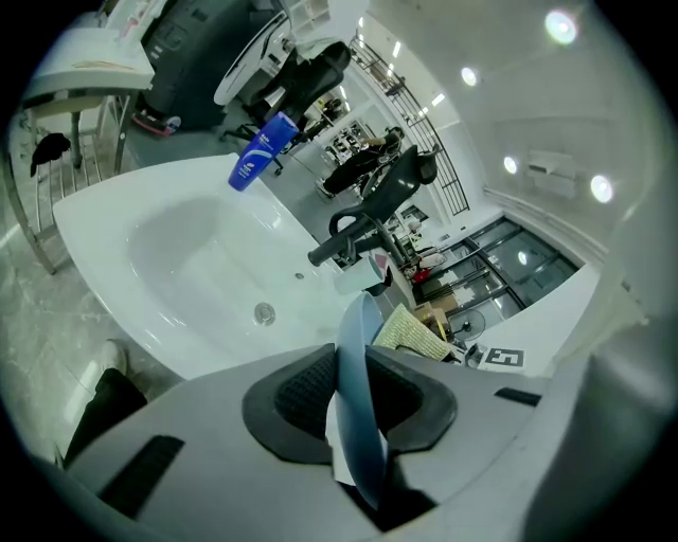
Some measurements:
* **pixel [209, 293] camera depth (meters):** 0.270
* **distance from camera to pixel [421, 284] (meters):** 4.640
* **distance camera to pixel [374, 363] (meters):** 0.084
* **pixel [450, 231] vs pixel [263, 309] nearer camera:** pixel [263, 309]
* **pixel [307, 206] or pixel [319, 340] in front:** pixel [319, 340]
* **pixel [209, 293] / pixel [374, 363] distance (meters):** 0.346
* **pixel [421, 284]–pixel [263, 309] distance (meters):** 5.016
